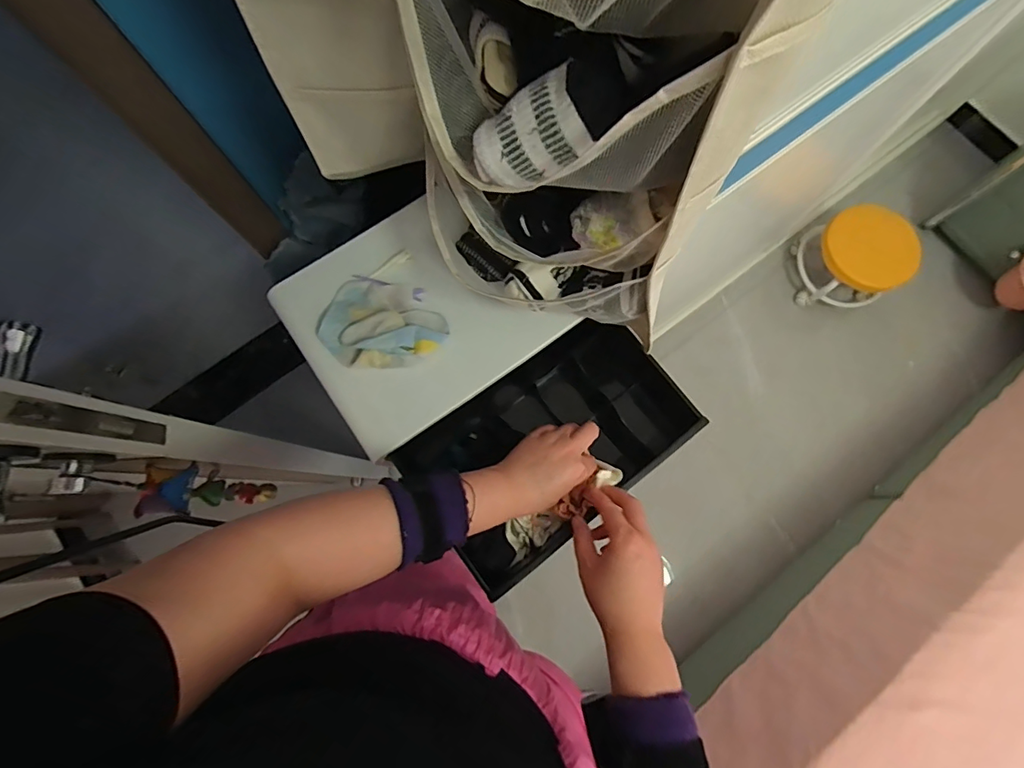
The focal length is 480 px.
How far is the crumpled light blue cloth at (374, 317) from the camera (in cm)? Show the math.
Edges: (315, 328), (449, 329)
Real span ≈ 15.0 cm
Span in pixels = √((449 − 315)² + (329 − 328)²) = 134 px
Distance = focal length × real span / span in pixels = 480 × 15.0 / 134 = 53.7 cm
